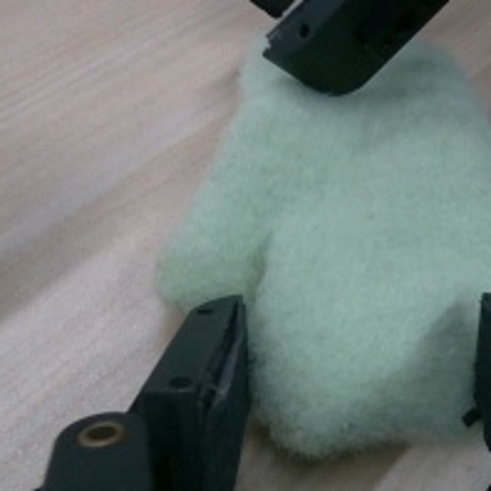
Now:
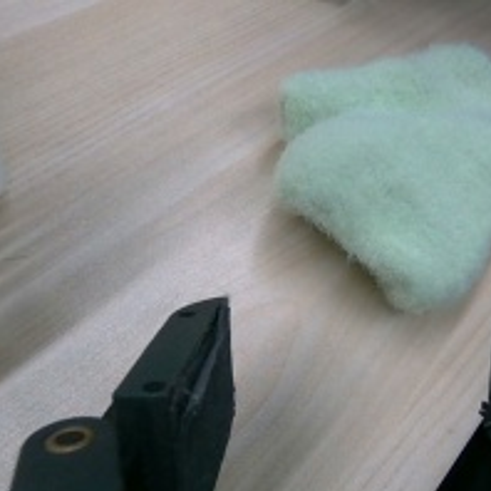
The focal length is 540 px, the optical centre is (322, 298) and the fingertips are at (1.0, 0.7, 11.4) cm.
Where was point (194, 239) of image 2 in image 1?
[148, 221]
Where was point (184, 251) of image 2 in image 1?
[134, 237]
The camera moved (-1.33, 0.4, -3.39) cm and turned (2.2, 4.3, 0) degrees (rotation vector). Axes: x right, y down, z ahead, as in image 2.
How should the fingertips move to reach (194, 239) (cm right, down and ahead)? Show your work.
Match in image 1: (148, 221)
Lens distortion: small
Without the rotation = (148, 221) rotated by (-2.2, -4.3, 0) degrees = (103, 240)
Parallax in x = 103 - 194 = -91 px
Pixels from centre = 103 - 322 = -219 px
Depth = (focal length * move right - pixels from centre * move ahead) / parallax = (540 * (-1.33) - (-219) * (-3.39)) / (-91) = (-718.2 - 742.41) / (-91) = -1460.61 / (-91) = 16.1 cm
Right of the camera = (x - centre x) * depth / focal length = (194 - 322) * 16.1 / 540 = -3.8 cm
Down from the camera = (y - centre y) * depth / focal length = (239 - 298) * 16.1 / 540 = -1.8 cm
Offset = (right, down, depth) - fingertips = (-3.8, -1.8, 16.1) - (1.0, 0.7, 11.4) = (-4.8, -2.5, 4.7) cm
Is that point where the fingertips would close? no
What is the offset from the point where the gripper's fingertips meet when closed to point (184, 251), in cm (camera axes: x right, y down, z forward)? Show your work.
Match in image 1: (134, 237)
Lens distortion: small
Without the rotation = (134, 237) rotated by (-2.2, -4.3, 0) degrees = (88, 256)
Parallax in x = 88 - 184 = -96 px
Pixels from centre = 88 - 322 = -234 px
Depth = (focal length * move right - pixels from centre * move ahead) / parallax = (540 * (-1.33) - (-234) * (-3.39)) / (-96) = (-718.2 - 793.26) / (-96) = -1511.46 / (-96) = 15.7 cm
Right of the camera = (x - centre x) * depth / focal length = (184 - 322) * 15.7 / 540 = -4.0 cm
Down from the camera = (y - centre y) * depth / focal length = (251 - 298) * 15.7 / 540 = -1.4 cm
Offset = (right, down, depth) - fingertips = (-4.0, -1.4, 15.7) - (1.0, 0.7, 11.4) = (-5.0, -2.1, 4.3) cm
Is that point where the fingertips would close? no
